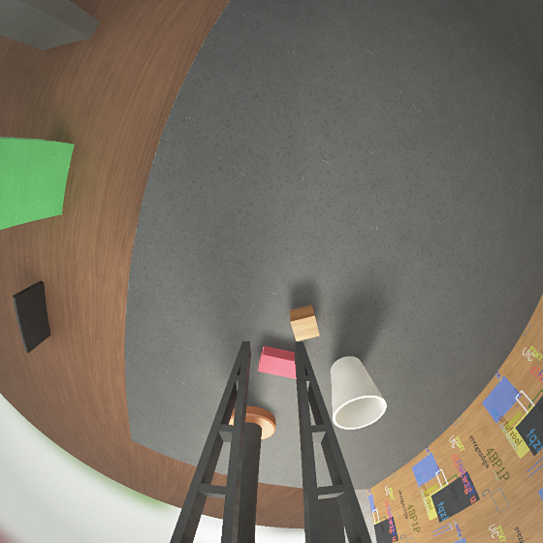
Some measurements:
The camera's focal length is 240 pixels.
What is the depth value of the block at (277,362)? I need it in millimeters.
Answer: 312
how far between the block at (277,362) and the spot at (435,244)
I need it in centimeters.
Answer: 26.9
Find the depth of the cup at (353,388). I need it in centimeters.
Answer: 25.9
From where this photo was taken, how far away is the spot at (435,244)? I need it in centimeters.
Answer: 27.0
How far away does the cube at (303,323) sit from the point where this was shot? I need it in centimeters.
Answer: 28.0
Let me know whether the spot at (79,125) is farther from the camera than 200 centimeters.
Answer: nope
